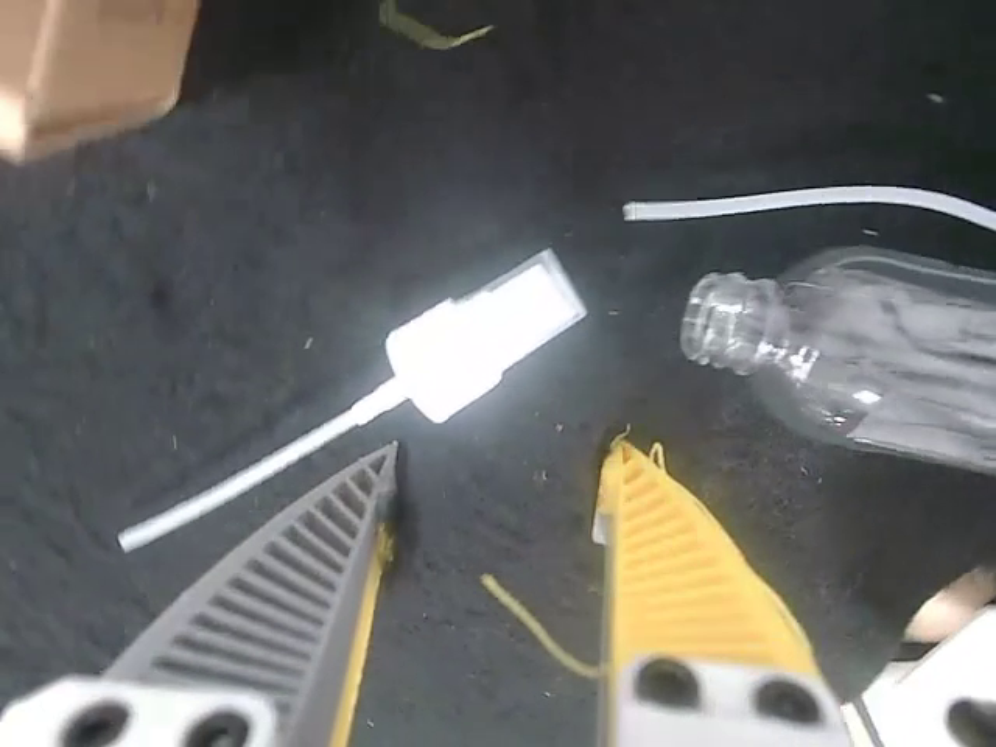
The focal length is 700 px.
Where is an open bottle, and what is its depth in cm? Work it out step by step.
Location: (872, 366)
Edge pixels: (829, 442), (868, 246)
Span in the image = √((868 - 829)² + (442 - 246)²) = 200 px
True span ≈ 4.8 cm
Distance from the camera = focal length · true span / span in the image = 700 · 4.8 / 200 = 16.8 cm
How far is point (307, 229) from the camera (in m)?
0.17
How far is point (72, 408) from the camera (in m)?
0.19
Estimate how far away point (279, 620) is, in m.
0.09
